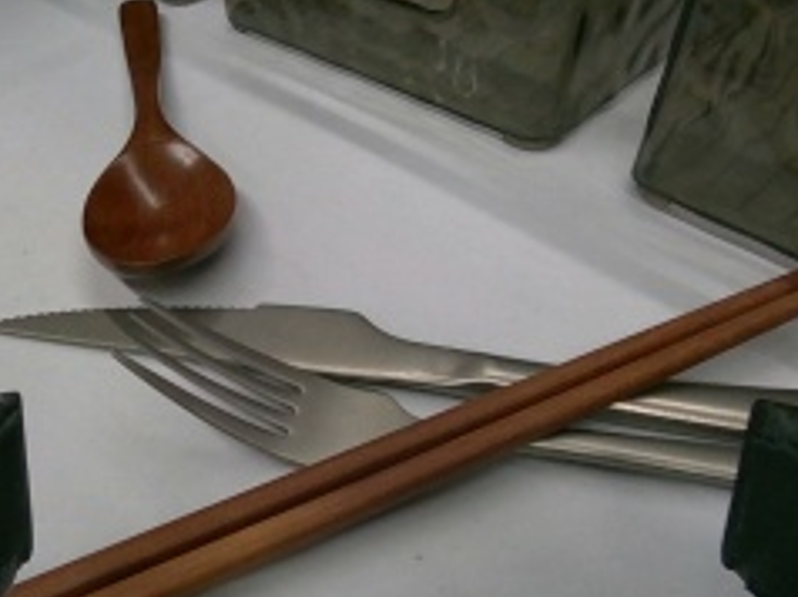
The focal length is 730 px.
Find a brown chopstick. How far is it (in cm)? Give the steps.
Location: (209, 545)
Edge pixels: (409, 431), (433, 486)
Size in the image = √((433 − 409)² + (486 − 431)²) = 60 px
True size ≈ 1.1 cm
Depth = focal length × true size / size in the image = 730 × 1.1 / 60 = 13.4 cm
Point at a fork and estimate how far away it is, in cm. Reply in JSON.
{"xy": [290, 410], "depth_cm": 16.0}
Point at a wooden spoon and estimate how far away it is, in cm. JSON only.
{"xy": [162, 202], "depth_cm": 19.7}
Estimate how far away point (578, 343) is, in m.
0.167
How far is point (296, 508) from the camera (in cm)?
13.5
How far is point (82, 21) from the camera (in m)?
0.303
